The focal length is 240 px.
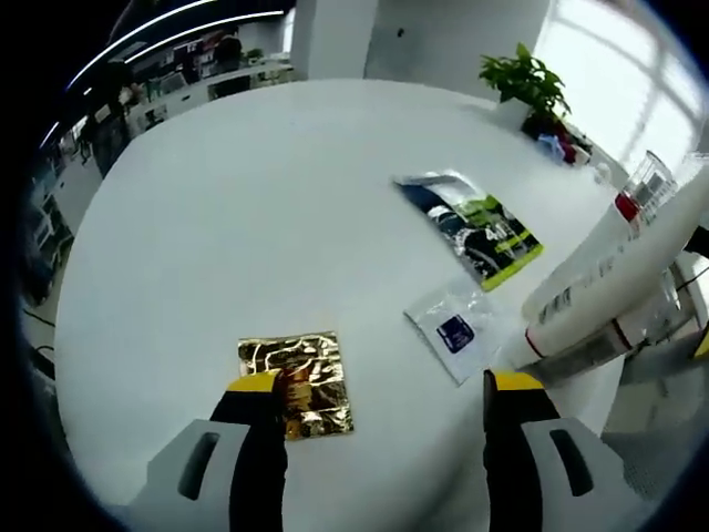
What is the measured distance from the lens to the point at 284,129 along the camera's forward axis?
0.31 m

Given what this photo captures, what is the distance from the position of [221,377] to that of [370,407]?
0.307ft

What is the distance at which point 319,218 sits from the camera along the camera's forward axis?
0.20m

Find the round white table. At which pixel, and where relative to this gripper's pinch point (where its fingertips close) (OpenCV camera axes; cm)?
(243,190), offset (-14.1, -13.9, 8.5)

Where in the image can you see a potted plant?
(525, 78)

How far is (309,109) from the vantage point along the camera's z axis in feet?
1.29

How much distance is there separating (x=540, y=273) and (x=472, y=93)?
2606 millimetres

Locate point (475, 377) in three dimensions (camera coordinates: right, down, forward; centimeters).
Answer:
(6.5, 6.9, 13.6)

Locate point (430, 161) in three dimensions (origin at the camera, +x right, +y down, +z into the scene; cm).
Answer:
(7.4, -15.7, 29.7)

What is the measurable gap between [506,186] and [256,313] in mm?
359

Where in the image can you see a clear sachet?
(454, 334)

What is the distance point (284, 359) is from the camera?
12.6 centimetres

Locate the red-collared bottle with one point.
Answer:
[640, 191]

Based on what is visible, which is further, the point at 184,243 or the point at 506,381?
the point at 184,243

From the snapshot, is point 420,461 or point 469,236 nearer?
point 420,461

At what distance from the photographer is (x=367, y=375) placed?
0.13m

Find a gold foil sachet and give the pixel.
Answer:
(296, 381)

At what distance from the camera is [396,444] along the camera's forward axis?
106 mm

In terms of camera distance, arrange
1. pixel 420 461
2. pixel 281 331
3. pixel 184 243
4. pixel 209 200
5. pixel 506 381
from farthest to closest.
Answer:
1. pixel 209 200
2. pixel 184 243
3. pixel 281 331
4. pixel 420 461
5. pixel 506 381

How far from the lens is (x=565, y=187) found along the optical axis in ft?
1.32

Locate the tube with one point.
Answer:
(619, 284)

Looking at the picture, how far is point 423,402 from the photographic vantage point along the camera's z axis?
0.12 metres

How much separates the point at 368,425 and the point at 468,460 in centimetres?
6.8
